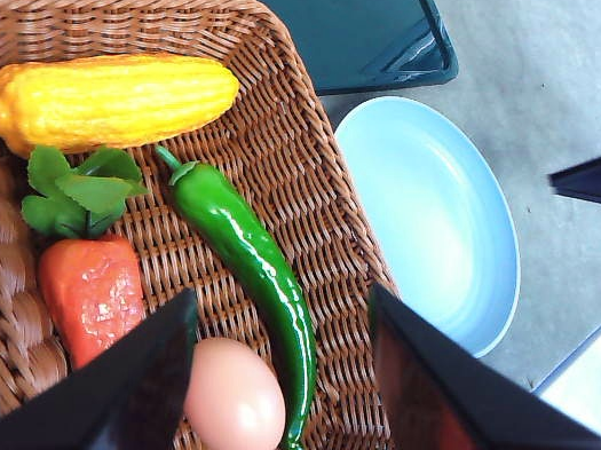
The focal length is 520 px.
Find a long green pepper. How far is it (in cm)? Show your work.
Location: (204, 195)
Edge pixels: (200, 163), (309, 407)
Span in pixels = √((309 − 200)² + (407 − 163)²) = 267 px
Physical span ≈ 14.5 cm
Distance = focal length × physical span / span in pixels = 520 × 14.5 / 267 = 28.2 cm
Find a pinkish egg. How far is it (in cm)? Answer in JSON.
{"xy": [235, 403], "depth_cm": 23.7}
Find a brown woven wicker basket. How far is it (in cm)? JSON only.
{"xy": [273, 143], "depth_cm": 32.2}
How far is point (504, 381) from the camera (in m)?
0.082
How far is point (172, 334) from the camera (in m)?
0.101
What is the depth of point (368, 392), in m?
0.300
